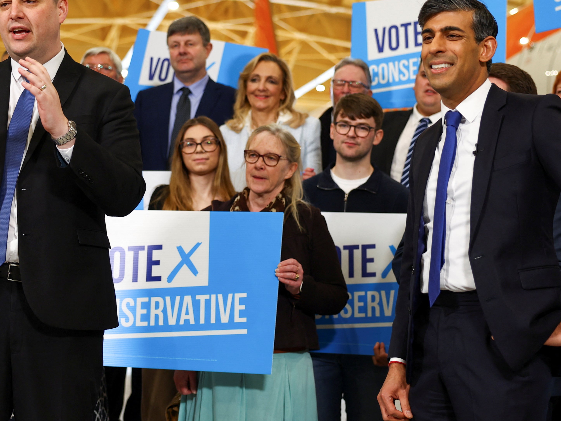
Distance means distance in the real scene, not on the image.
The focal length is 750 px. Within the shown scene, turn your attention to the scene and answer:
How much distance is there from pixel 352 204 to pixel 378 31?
1731 mm

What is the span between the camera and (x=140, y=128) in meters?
4.17

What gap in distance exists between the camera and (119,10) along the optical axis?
51.6 ft

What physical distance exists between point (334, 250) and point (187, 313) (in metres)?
0.63

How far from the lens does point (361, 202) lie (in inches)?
132

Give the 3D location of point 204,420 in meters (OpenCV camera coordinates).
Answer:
(-0.27, 0.76, 2.71)

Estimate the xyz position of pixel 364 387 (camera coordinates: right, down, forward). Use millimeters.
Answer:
(341, 721, 3050)

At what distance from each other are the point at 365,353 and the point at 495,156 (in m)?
1.37

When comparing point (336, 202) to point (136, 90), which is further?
point (136, 90)

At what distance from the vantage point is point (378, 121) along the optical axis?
3.44 meters

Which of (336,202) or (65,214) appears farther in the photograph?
(336,202)

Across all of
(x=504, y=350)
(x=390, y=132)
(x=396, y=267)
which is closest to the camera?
(x=504, y=350)

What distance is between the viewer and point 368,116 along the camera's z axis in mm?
3373

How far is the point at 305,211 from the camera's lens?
9.44ft

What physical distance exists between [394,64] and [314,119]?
3.19 ft

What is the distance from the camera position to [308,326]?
9.12 ft

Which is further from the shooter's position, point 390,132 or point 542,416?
point 390,132

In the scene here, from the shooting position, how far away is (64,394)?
5.67 ft

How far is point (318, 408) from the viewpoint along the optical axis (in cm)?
298

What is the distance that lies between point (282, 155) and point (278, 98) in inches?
40.3

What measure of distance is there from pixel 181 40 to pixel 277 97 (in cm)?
72

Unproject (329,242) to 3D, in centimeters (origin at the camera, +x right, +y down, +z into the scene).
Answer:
(18, 12, 285)

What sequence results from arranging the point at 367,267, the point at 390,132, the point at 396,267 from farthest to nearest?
1. the point at 390,132
2. the point at 367,267
3. the point at 396,267
